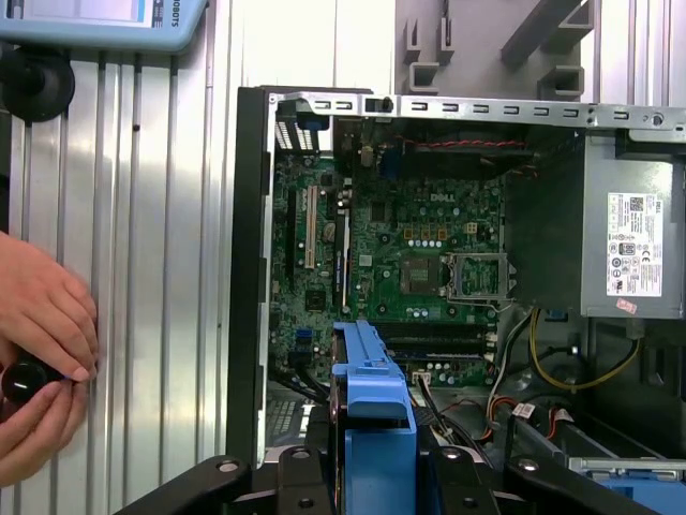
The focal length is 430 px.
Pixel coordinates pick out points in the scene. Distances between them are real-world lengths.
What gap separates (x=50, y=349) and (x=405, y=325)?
0.356 meters

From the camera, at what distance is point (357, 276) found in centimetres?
45.6

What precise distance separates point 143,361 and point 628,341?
1.633ft

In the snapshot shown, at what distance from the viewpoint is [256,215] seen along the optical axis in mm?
297

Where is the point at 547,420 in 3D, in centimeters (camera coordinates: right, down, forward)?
(19.3, 14.7, 39.4)

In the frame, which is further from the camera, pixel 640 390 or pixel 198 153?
pixel 198 153

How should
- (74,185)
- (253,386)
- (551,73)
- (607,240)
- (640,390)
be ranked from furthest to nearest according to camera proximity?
1. (74,185)
2. (551,73)
3. (640,390)
4. (607,240)
5. (253,386)

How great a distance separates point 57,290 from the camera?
17.18 inches

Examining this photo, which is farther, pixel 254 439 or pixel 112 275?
pixel 112 275

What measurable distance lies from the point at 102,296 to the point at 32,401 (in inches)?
4.72

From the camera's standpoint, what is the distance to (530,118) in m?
0.303

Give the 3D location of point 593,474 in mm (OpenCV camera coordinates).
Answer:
(186, 156, 310)

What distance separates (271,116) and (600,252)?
0.264 meters

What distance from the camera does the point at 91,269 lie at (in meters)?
0.469

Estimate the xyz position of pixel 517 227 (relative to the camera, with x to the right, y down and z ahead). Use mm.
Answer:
(181, -35, 434)

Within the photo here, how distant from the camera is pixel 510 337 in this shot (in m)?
0.452

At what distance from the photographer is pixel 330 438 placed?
0.436 feet

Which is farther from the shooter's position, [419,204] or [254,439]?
[419,204]

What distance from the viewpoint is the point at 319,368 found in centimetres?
45.0

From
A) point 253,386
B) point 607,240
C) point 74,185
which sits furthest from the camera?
point 74,185

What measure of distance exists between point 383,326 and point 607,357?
0.231 metres

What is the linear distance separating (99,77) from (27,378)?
0.328 meters

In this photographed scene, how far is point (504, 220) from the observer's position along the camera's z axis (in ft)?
1.508
